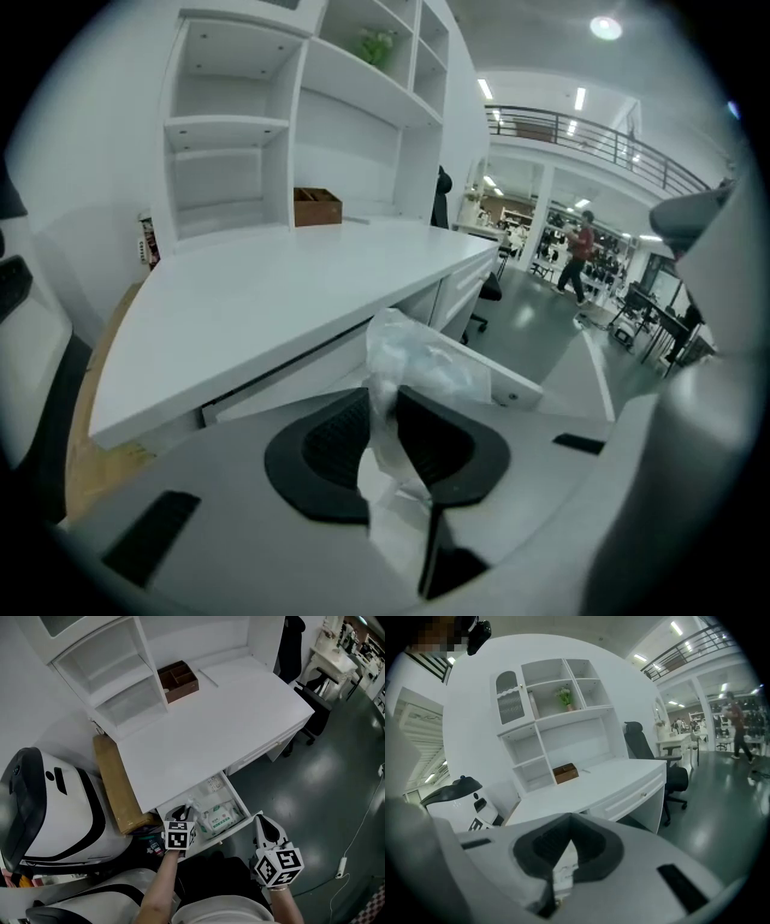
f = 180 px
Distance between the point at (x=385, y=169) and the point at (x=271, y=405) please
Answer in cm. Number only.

101.8

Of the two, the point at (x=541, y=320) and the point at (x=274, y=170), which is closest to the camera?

point at (x=274, y=170)

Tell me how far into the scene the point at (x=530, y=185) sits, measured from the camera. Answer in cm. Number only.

319.3

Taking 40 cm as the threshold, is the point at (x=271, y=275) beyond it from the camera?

No.

